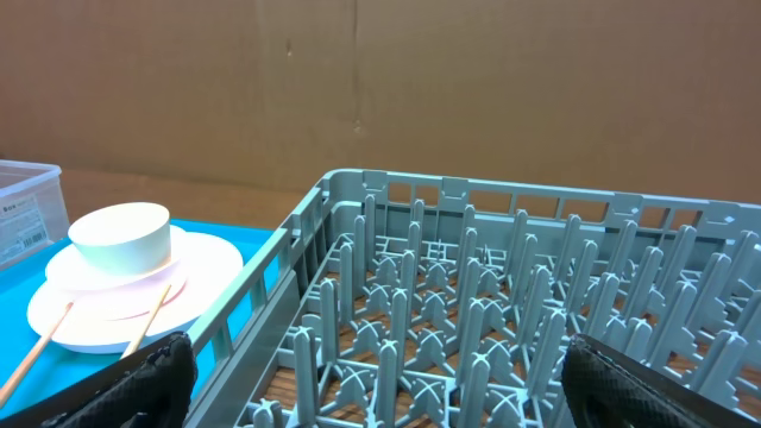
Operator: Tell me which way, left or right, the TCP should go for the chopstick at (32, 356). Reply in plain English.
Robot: From what I can see, left.
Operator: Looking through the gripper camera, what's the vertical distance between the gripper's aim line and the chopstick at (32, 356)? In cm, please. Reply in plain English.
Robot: Looks like 14.4 cm down.
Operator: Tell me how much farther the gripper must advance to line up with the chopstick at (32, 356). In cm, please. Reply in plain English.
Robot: That'd be 14.0 cm.
